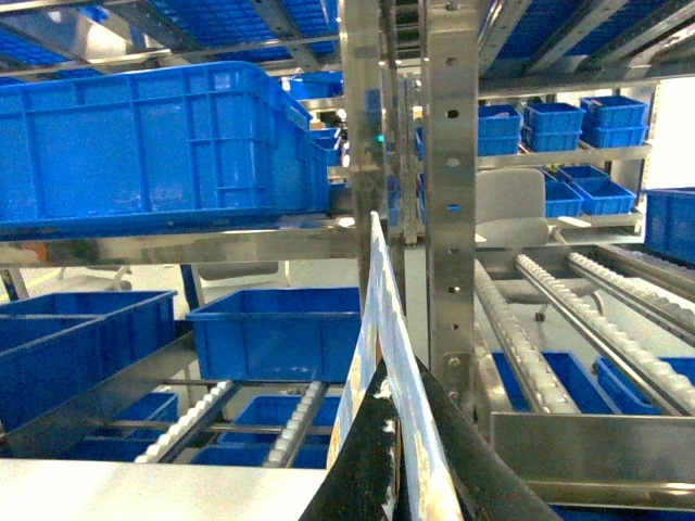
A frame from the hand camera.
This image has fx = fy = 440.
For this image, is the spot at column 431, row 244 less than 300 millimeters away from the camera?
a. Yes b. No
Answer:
b. No
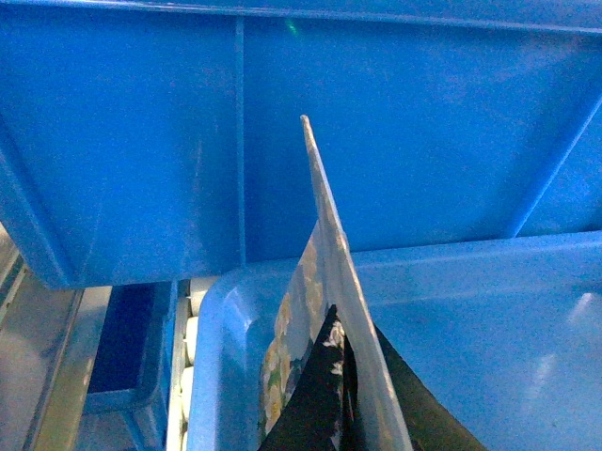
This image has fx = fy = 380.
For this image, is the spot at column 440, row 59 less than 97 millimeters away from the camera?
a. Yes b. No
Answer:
b. No
